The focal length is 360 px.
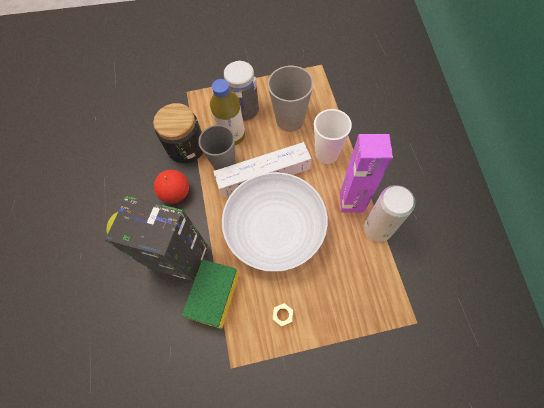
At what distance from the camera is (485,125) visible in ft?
2.547

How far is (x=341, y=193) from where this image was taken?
68.1cm

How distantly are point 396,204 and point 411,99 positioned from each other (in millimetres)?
352

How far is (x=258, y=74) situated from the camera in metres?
0.827

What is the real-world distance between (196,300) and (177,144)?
0.940 feet

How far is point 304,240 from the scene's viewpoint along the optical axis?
0.651 metres

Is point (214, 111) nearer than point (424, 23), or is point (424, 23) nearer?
point (214, 111)

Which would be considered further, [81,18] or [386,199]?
[81,18]

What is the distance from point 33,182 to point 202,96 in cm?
39.6

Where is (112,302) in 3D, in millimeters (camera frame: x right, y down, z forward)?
(-282, 175, 632)

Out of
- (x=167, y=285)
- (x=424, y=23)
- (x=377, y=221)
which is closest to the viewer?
(x=377, y=221)

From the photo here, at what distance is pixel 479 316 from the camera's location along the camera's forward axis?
59.9 cm

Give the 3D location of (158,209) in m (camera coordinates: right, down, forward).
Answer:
(-0.162, 0.008, 0.511)

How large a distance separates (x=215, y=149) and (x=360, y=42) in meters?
0.446

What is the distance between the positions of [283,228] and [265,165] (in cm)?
12.3

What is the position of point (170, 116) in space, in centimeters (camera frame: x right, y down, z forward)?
(-19.0, -16.3, 66.7)

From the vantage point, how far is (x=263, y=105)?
79.0 cm

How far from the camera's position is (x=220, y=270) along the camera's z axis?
606mm

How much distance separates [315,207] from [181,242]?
0.250 metres

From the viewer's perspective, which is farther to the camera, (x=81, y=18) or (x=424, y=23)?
(x=424, y=23)

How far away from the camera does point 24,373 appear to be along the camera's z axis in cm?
59.2

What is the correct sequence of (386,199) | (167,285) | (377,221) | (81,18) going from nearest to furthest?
(386,199) → (377,221) → (167,285) → (81,18)

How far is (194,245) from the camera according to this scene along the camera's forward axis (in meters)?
0.595
